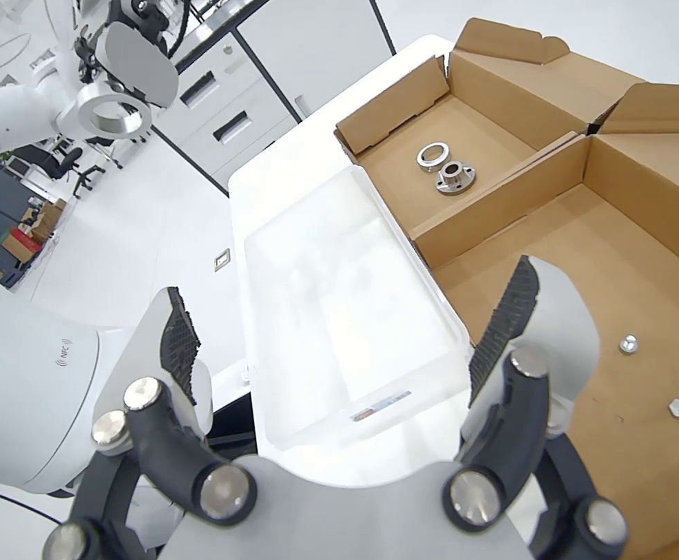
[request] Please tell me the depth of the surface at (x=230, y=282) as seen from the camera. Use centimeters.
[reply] 185.1 centimeters
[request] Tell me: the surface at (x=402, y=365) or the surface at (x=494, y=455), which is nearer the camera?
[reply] the surface at (x=494, y=455)
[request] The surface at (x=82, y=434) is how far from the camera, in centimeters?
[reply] 40.3 centimeters
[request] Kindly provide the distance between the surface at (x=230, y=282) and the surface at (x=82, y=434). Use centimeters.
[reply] 149.0 centimeters
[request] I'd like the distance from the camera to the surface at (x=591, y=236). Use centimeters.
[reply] 32.5 centimeters
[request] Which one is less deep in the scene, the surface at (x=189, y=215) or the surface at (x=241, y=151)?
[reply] the surface at (x=241, y=151)
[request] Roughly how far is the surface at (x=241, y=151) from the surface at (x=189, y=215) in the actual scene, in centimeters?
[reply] 164.0 centimeters
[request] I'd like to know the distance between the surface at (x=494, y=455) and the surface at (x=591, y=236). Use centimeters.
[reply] 36.1 centimeters
